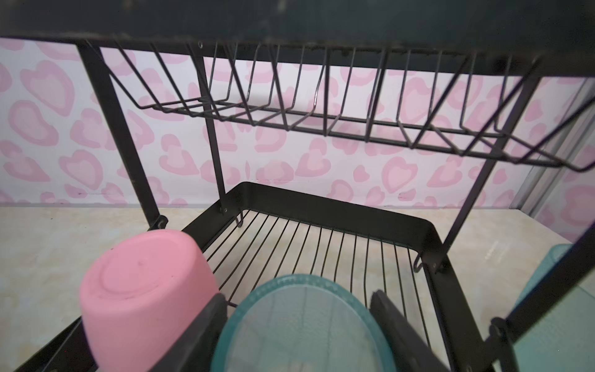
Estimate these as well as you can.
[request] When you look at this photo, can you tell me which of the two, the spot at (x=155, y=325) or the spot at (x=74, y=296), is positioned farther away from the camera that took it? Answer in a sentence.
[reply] The spot at (x=74, y=296) is deeper.
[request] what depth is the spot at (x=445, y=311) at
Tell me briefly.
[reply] 8.0 inches or so.
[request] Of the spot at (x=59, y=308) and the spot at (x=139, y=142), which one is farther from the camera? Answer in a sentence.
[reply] My answer is the spot at (x=139, y=142).
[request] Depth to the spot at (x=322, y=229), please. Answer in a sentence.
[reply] Its depth is about 13.5 inches.
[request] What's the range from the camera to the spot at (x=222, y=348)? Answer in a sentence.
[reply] It's roughly 2.7 inches from the lens.
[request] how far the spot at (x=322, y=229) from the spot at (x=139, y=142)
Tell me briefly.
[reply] Around 14.0 inches, point to point.
